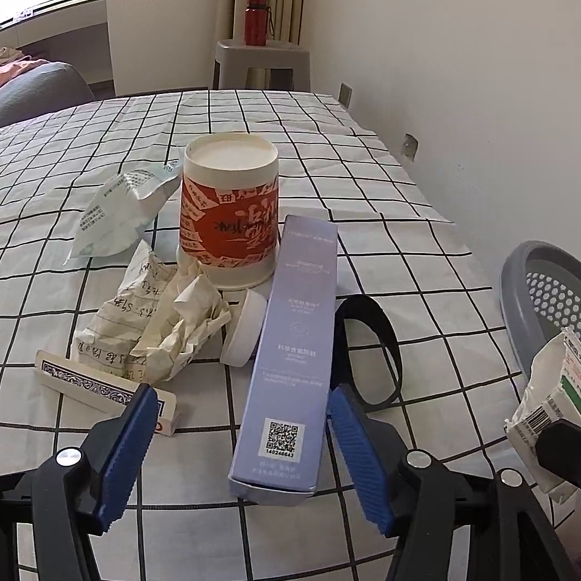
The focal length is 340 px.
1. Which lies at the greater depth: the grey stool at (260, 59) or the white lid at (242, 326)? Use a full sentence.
Of the two, the grey stool at (260, 59) and the white lid at (242, 326), the farther is the grey stool.
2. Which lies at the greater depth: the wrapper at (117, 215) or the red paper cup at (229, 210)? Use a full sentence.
Of the two, the wrapper at (117, 215) and the red paper cup at (229, 210), the farther is the wrapper.
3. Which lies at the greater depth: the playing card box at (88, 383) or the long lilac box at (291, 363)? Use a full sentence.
Of the two, the playing card box at (88, 383) and the long lilac box at (291, 363), the farther is the playing card box.
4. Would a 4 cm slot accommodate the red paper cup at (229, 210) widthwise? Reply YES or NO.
NO.
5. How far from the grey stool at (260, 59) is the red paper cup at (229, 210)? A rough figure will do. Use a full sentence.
In the real scene, the red paper cup at (229, 210) and the grey stool at (260, 59) are separated by 38 in, point to point.
